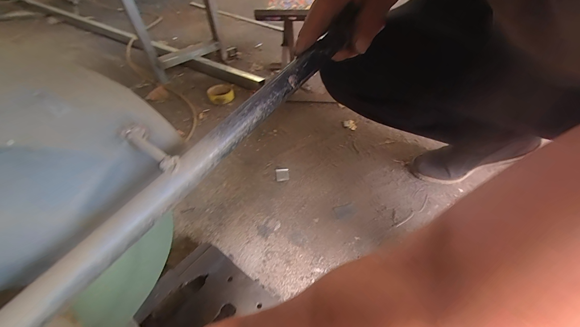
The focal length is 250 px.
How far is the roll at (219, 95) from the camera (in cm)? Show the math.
Endpoints: (206, 94), (234, 94)
Real span: about 10.3 cm
Apparent span = 234 - 206 = 28 px
Distance from the camera = focal length * real span / apparent span = 250 * 10.3 / 28 = 92.0 cm
